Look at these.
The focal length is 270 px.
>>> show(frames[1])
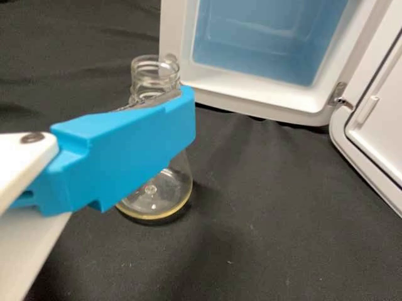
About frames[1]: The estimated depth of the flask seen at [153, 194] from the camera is 26.3 centimetres.
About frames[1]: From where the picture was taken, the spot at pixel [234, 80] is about 43.0 centimetres away.
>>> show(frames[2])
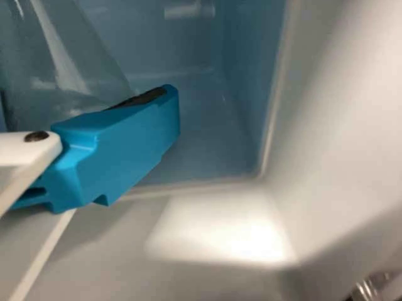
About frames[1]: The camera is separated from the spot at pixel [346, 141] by 35.2 centimetres.
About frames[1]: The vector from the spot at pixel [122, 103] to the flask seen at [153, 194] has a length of 17.9 centimetres.
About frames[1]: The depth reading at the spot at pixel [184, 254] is 23.1 centimetres.
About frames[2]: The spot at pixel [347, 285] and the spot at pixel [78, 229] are 12.7 centimetres apart.
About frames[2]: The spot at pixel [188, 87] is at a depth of 22.9 centimetres.
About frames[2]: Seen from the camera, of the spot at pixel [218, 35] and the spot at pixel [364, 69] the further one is the spot at pixel [218, 35].
